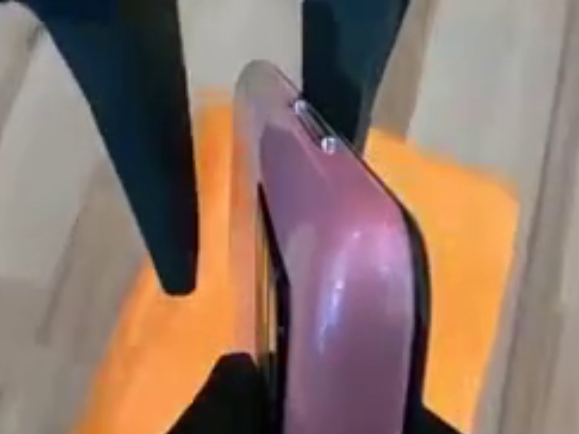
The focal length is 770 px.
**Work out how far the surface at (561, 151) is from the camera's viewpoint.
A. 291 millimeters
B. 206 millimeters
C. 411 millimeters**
C.

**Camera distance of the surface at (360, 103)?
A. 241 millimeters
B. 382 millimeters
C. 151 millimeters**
C.

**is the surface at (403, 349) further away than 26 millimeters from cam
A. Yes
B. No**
A.

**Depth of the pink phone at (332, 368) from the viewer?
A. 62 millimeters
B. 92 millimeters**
A.

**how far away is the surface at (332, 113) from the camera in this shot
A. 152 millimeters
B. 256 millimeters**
A.

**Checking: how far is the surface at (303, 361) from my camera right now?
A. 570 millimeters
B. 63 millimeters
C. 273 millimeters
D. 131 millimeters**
B.

